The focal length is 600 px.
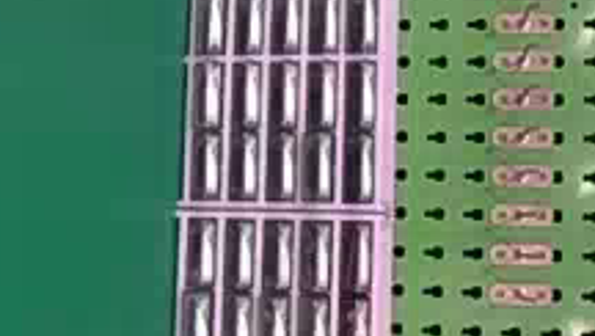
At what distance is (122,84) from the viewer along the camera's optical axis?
1.891ft

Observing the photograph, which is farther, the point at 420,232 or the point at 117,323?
the point at 420,232

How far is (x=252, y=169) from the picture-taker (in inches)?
25.91

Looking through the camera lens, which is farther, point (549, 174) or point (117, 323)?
point (549, 174)

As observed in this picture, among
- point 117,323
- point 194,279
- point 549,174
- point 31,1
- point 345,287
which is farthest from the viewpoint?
point 549,174

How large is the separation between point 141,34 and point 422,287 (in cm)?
43.8

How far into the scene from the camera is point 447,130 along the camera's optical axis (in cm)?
76.6

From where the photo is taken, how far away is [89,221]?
20.64 inches

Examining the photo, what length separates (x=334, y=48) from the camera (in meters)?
0.651

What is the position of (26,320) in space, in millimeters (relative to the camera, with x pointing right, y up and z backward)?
(-192, -110, -451)

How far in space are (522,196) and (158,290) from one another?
44.6 cm

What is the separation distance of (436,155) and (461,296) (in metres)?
0.184

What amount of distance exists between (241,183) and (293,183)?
0.062 m

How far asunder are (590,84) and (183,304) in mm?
565

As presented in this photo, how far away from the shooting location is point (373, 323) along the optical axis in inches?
23.92

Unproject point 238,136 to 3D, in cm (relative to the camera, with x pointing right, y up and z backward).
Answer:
(-6.2, 3.4, -67.2)

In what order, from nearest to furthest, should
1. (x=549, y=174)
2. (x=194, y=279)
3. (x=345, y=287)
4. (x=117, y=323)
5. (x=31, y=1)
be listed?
(x=31, y=1)
(x=117, y=323)
(x=345, y=287)
(x=194, y=279)
(x=549, y=174)

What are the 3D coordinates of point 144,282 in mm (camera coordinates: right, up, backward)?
(-148, -113, -609)

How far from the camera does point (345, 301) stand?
619 mm

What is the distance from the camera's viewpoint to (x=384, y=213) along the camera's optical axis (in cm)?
63.4

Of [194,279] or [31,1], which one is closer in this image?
[31,1]

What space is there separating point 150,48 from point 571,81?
19.99 inches

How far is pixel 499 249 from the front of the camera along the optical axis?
28.60 inches
